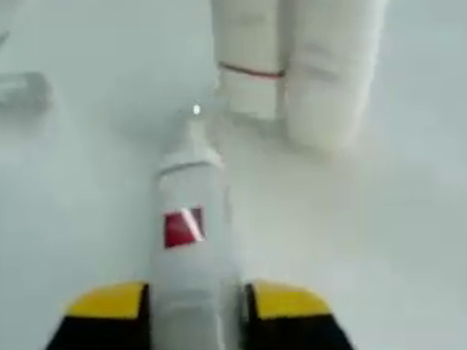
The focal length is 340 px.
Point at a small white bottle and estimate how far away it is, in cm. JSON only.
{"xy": [194, 278], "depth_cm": 9.6}
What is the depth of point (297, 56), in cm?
13.9
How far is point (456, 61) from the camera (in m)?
0.22
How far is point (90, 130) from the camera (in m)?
0.20
